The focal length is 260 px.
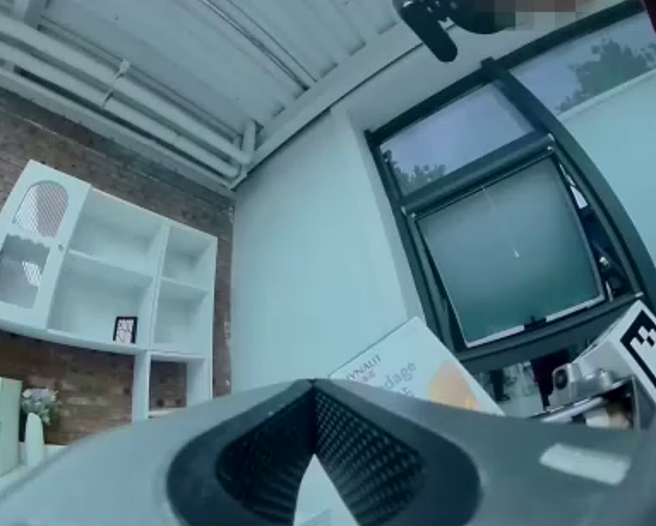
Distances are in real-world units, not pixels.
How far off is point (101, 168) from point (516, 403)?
2.53 meters

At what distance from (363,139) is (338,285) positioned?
1028mm

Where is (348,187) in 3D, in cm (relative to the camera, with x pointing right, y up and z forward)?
(11.5, 40.9, 137.3)

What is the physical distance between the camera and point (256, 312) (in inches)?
59.28

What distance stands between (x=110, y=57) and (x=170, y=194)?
104.0cm

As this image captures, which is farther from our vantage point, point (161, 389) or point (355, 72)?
point (355, 72)

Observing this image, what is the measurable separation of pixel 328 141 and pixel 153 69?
1.31 meters

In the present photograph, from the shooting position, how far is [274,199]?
68.42 inches

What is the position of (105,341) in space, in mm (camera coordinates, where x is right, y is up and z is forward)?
(-831, -307, 754)

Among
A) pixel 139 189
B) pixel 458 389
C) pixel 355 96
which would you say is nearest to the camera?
pixel 458 389

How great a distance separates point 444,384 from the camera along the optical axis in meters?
0.18

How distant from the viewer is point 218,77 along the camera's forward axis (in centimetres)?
145.2

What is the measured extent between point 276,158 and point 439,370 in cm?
198.9

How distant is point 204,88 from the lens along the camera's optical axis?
58.64 inches

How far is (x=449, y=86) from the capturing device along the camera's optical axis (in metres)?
1.54

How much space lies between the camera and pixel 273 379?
4.201ft

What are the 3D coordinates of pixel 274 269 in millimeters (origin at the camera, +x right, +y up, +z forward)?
(-316, -42, 1518)

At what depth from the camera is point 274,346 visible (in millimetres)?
1342

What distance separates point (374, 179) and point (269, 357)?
1132 mm

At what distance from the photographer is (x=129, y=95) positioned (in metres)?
1.04

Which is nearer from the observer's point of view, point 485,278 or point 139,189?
point 485,278

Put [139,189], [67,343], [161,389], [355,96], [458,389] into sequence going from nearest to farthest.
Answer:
[458,389] < [67,343] < [161,389] < [139,189] < [355,96]

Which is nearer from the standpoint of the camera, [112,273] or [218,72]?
[112,273]
